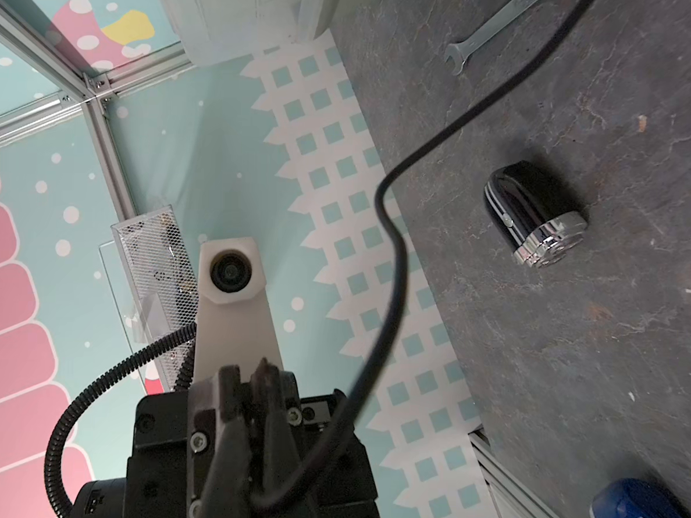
### If you stretched a string from point (x=487, y=322) straight to point (x=10, y=170), how long would it be in inches? Reply in plain English.
In the real scene, point (x=487, y=322) and point (x=10, y=170) are separated by 30.8 inches, point to point.

### Q: distance between point (x=638, y=176) and point (x=273, y=14) in inches? Reply in plain English.
As the crow flies, point (x=638, y=176) to point (x=273, y=14) is 10.2 inches.

### is point (x=654, y=363) further away than 6 inches from cam
yes

### Estimate how far from the lens point (x=487, y=322) is. Use inches. Reply in plain English.
The picture puts point (x=487, y=322) at a depth of 20.0 inches.

### Point (x=273, y=14) is how far from the camera in inches? Reply in plain English.
Measured from the camera, point (x=273, y=14) is 11.6 inches away.

### Say whether point (x=251, y=497) is located less than 2 inches from the camera that shot this.
no

### Work out how far point (x=638, y=176) is from the camera's viewpoint. Use inches. Reply in plain English.
The z-distance from the camera to point (x=638, y=176) is 10.4 inches.

